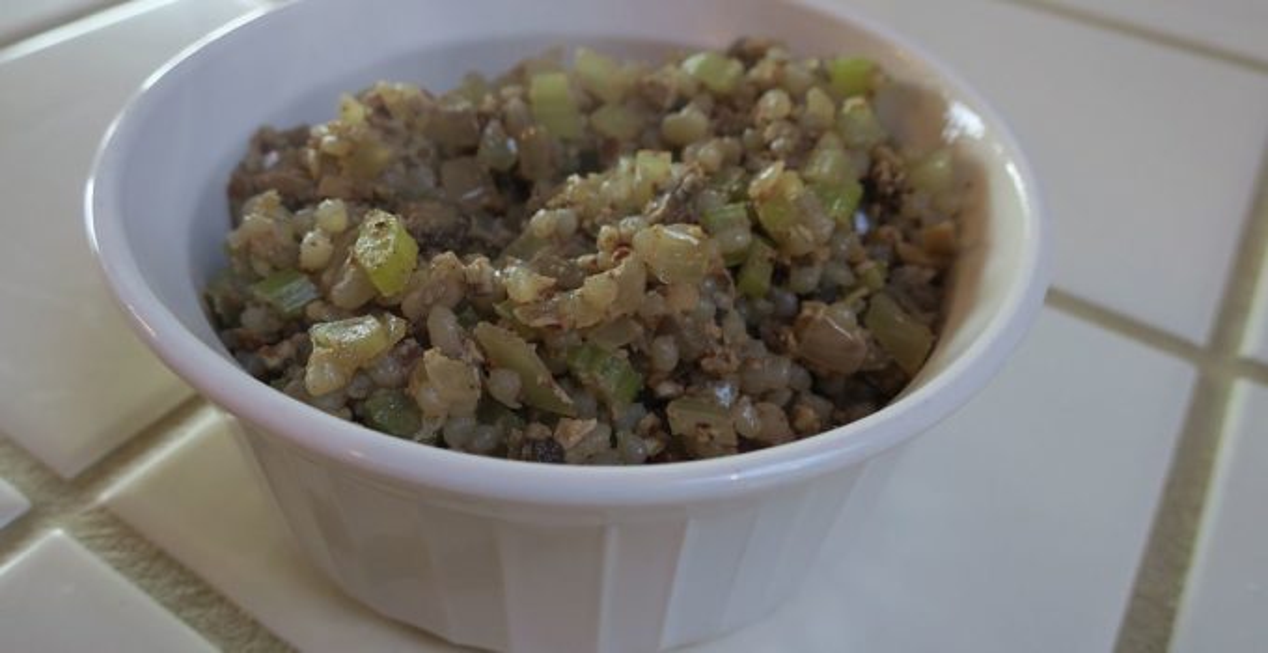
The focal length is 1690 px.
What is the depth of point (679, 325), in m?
0.241
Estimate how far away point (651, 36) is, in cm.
32.0
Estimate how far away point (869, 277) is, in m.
0.266
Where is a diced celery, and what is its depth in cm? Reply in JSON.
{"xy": [523, 368], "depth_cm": 23.2}
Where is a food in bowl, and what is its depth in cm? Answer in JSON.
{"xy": [597, 258], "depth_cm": 24.3}
